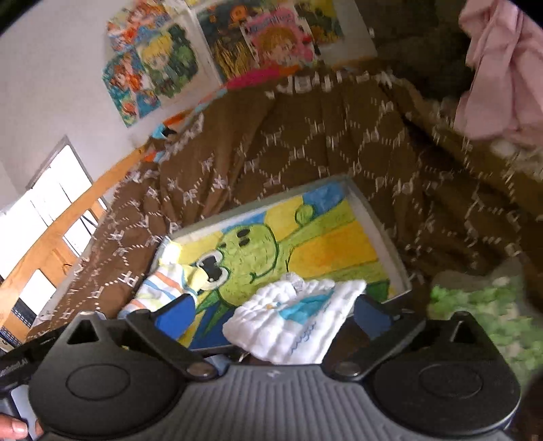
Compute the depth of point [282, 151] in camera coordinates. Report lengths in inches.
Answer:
19.5 in
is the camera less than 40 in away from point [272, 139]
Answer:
Yes
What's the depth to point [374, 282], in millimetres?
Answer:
269 mm
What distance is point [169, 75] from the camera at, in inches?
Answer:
34.8 in
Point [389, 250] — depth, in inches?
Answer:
10.3 in
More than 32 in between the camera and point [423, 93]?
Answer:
No
